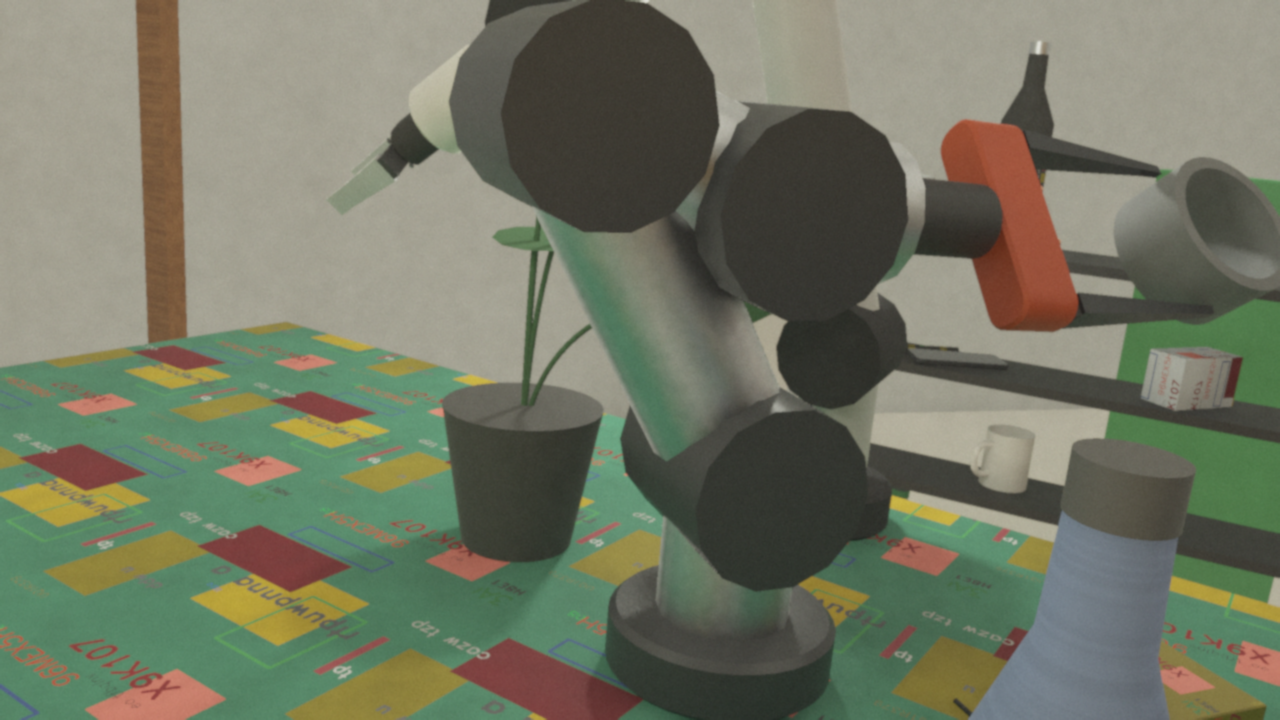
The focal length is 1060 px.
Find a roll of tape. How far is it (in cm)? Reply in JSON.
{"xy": [1178, 250], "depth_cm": 62.3}
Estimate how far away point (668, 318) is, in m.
0.498
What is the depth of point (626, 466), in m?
0.607
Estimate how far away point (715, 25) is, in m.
3.492
